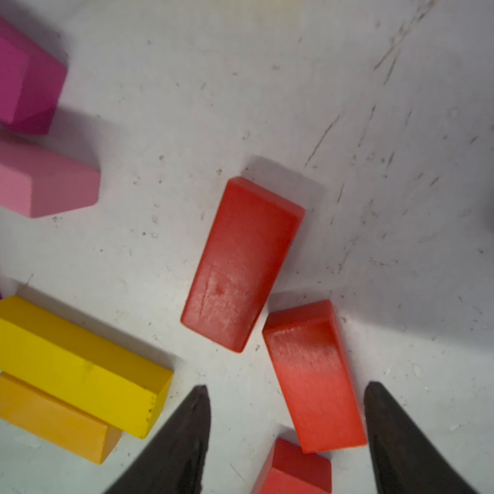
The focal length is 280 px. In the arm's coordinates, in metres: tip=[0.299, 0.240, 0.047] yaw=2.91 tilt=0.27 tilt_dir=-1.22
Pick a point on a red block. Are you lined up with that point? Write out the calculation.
Red block: pixel (311, 377)
Where the gripper would land: (293, 365)
Gap right in the image ≈ 0.007 m
Gap up in the image ≈ -0.004 m
Image right, in the arm's axes = (cos(yaw), sin(yaw)) = (cos(2.91), sin(2.91)) = (-0.973, 0.230)
Image up, in the arm's axes = (-sin(yaw), cos(yaw)) = (-0.230, -0.973)
Move = gap right * image right + gap up * image up = 0.007 * (-0.973, 0.230) + (-0.004) * (-0.230, -0.973) = (-0.006, 0.006) m
Target = tip + move = (0.299, 0.240) + (-0.006, 0.006) = (0.293, 0.246) m
Distance to move = sqrt((-0.006)^2 + 0.006^2) = 0.008 m
Lined up (within 0.02 m)? 0.008 < 0.02, so yes
